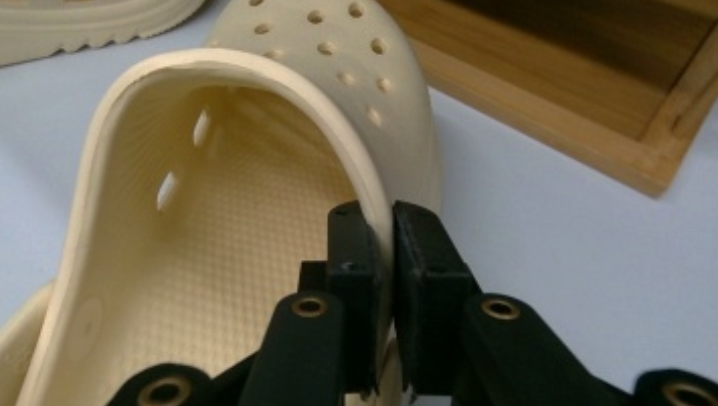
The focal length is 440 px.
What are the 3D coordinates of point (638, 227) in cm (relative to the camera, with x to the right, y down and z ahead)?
(12.7, 1.1, 20.6)

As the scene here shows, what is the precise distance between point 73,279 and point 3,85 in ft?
0.706

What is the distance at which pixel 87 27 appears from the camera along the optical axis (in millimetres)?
264

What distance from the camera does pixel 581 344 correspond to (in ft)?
0.574

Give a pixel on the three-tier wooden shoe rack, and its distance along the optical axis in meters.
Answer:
(555,91), 0.251 meters

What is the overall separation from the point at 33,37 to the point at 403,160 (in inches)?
10.22

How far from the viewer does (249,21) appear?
159 millimetres

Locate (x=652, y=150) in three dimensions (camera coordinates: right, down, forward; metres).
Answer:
(0.143, -0.026, 0.222)

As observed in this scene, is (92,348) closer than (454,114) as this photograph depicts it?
Yes

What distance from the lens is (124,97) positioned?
0.107 metres

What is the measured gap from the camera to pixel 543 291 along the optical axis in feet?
0.614

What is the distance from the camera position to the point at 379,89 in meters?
0.148

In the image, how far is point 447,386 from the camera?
0.251 ft

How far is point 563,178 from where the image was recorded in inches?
8.74

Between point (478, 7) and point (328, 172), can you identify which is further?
point (478, 7)

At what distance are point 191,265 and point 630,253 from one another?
7.36 inches

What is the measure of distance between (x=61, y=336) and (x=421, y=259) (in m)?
0.103

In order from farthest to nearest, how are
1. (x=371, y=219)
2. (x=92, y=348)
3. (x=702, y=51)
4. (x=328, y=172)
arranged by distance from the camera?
(x=702, y=51) → (x=328, y=172) → (x=92, y=348) → (x=371, y=219)
